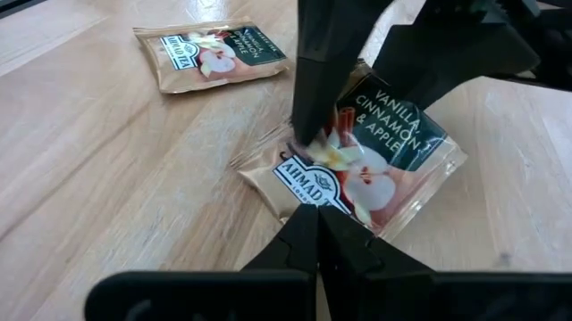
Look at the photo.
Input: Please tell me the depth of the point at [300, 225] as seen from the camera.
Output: about 8.4 centimetres
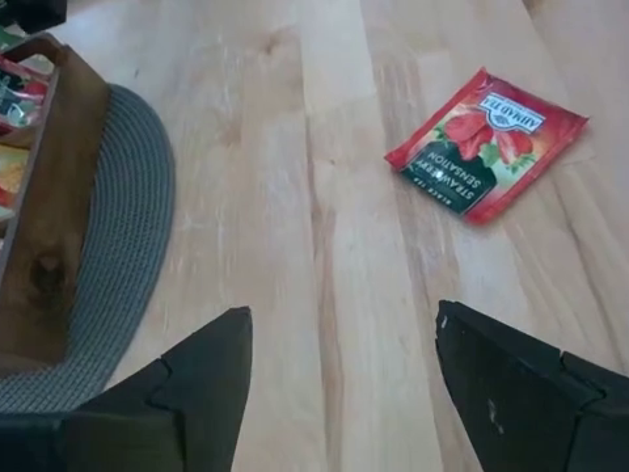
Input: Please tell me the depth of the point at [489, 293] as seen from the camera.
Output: about 19.0 centimetres
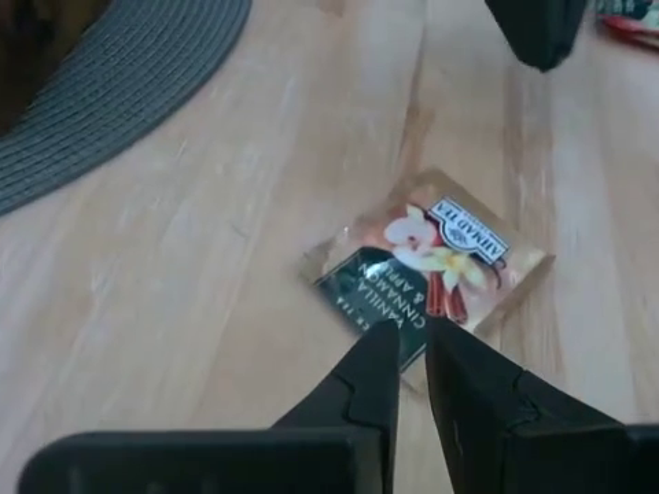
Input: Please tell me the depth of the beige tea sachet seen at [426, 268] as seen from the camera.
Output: about 16.2 centimetres
